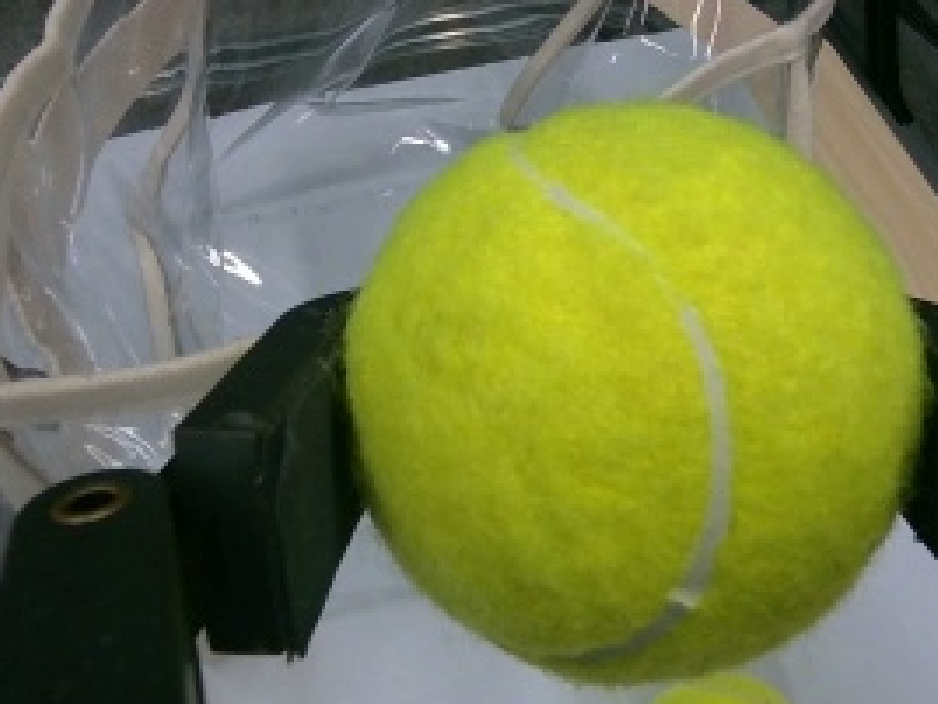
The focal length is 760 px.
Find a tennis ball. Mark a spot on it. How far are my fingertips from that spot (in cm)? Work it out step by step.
Where the fingertips would meet: pixel (615, 341), depth ≈ 11.2 cm
Tennis ball: pixel (635, 376), depth ≈ 6.7 cm
Ahead = object depth - fingertip depth = 6.7 - 11.2 = -4.5 cm
Right of the fingertips ≈ -0.2 cm
Down from the fingertips ≈ 0.0 cm
Straight-line distance = sqrt(ahead^2 + right^2 + down^2) = sqrt((-4.5)^2 + (-0.2)^2 + 0.0^2) = 4.5 cm
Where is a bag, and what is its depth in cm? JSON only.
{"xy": [131, 141], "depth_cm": 38.9}
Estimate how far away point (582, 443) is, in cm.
6.7
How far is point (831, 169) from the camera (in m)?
0.478
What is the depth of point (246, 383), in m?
0.076
